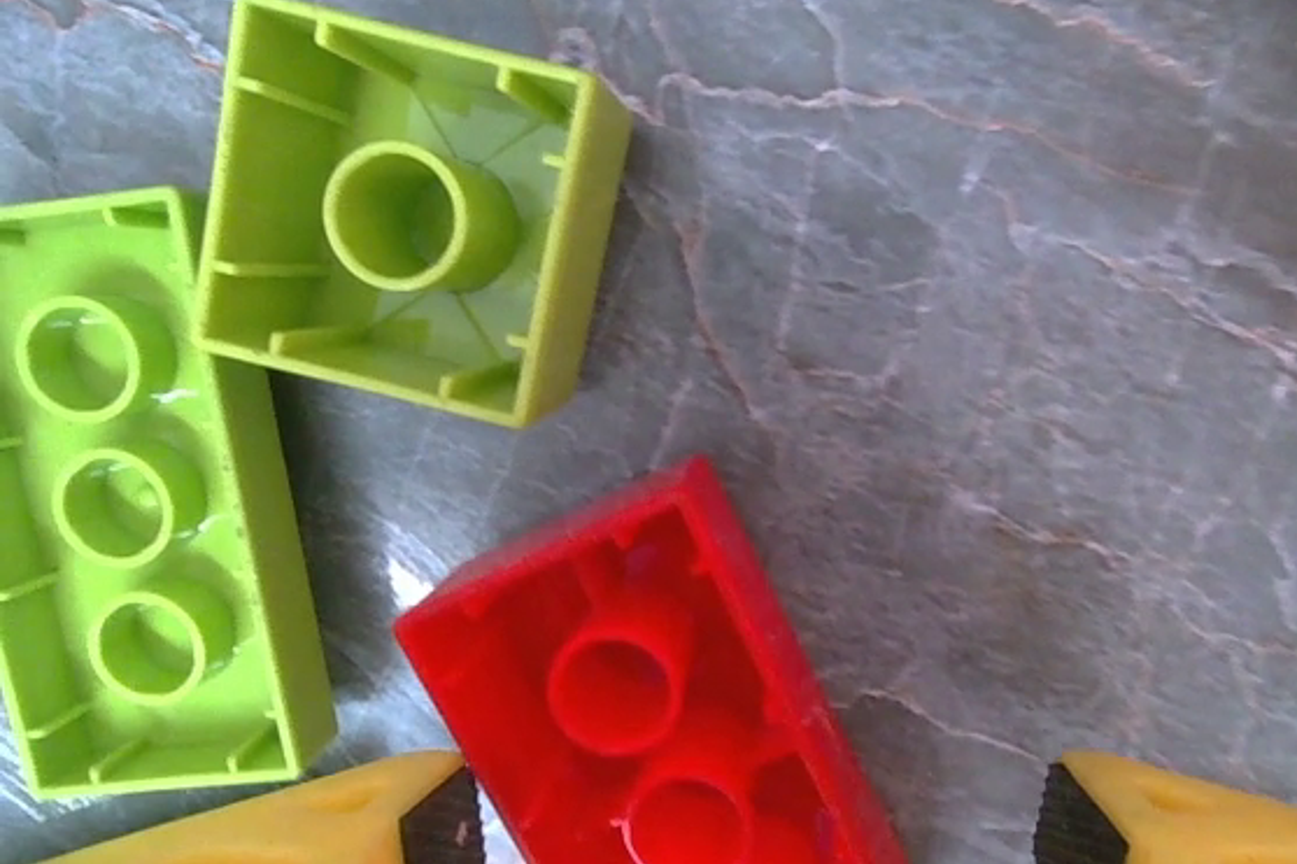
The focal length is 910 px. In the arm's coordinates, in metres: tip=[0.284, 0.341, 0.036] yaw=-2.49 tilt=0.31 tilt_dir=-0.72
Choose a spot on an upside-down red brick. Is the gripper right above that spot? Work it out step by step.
Upside-down red brick: at (676, 774)
Spot straight below the gripper: (758, 793)
Offset right in the image ≈ -0.008 m
Offset up in the image ≈ 0.004 m
Image right, in the arm's axes = (cos(yaw), sin(yaw)) = (cos(-2.49), sin(-2.49)) = (-0.795, -0.606)
Image up, in the arm's axes = (-sin(yaw), cos(yaw)) = (0.606, -0.795)
Move = offset right · image right + offset up · image up = -0.008 · (-0.795, -0.606) + 0.004 · (0.606, -0.795) = (0.009, 0.002) m
Goal = tip + move = (0.284, 0.341) + (0.009, 0.002) = (0.293, 0.343) m
Length of the move = √(0.009² + 0.002²) = 0.009 m
Lined up (within 0.02 m)? 0.009 < 0.02, so yes
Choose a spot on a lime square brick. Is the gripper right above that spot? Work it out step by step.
Lime square brick: at (413, 238)
Spot straight below the gripper: (758, 793)
Offset right in the image ≈ -0.038 m
Offset up in the image ≈ 0.056 m
Image right, in the arm's axes = (cos(yaw), sin(yaw)) = (cos(-2.49), sin(-2.49)) = (-0.795, -0.606)
Image up, in the arm's axes = (-sin(yaw), cos(yaw)) = (0.606, -0.795)
Move = offset right · image right + offset up · image up = -0.038 · (-0.795, -0.606) + 0.056 · (0.606, -0.795) = (0.064, -0.021) m
Goal = tip + move = (0.284, 0.341) + (0.064, -0.021) = (0.348, 0.320) m
Length of the move = √(0.064² + (-0.021)²) = 0.067 m
Lined up (within 0.02 m)? 0.067 ≥ 0.02, so no
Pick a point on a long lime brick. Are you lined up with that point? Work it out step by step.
Long lime brick: at (140, 497)
Spot straight below the gripper: (758, 793)
Offset right in the image ≈ -0.070 m
Offset up in the image ≈ 0.028 m
Image right, in the arm's axes = (cos(yaw), sin(yaw)) = (cos(-2.49), sin(-2.49)) = (-0.795, -0.606)
Image up, in the arm's axes = (-sin(yaw), cos(yaw)) = (0.606, -0.795)
Move = offset right · image right + offset up · image up = -0.070 · (-0.795, -0.606) + 0.028 · (0.606, -0.795) = (0.073, 0.020) m
Goal = tip + move = (0.284, 0.341) + (0.073, 0.020) = (0.357, 0.361) m
Length of the move = √(0.073² + 0.020²) = 0.076 m
Lined up (within 0.02 m)? 0.076 ≥ 0.02, so no
